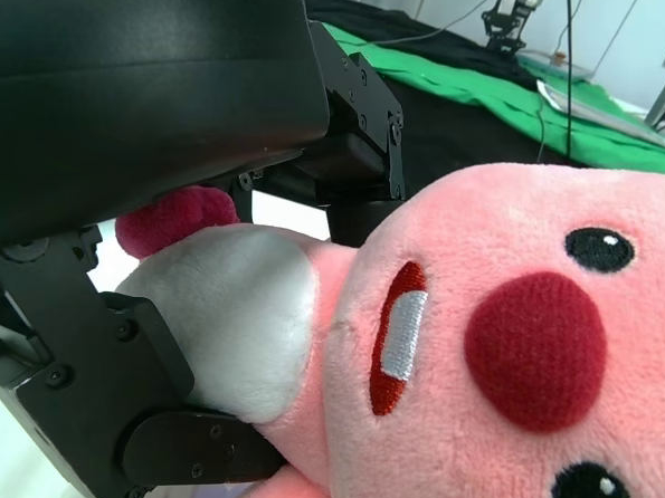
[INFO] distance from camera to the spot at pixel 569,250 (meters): 0.08
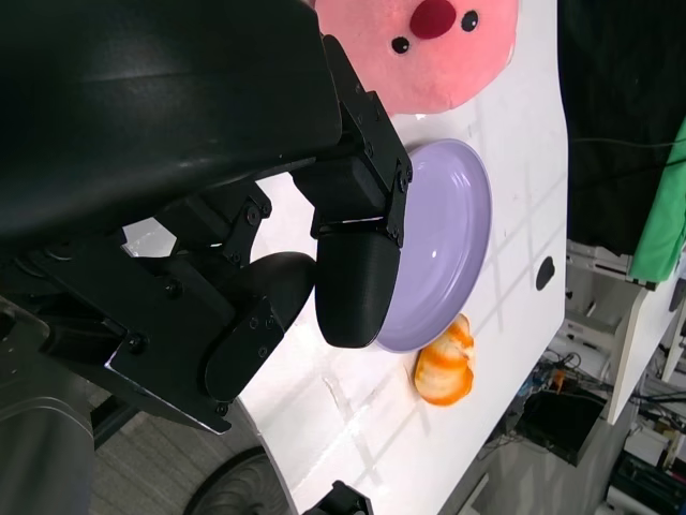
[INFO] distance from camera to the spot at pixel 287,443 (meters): 0.37
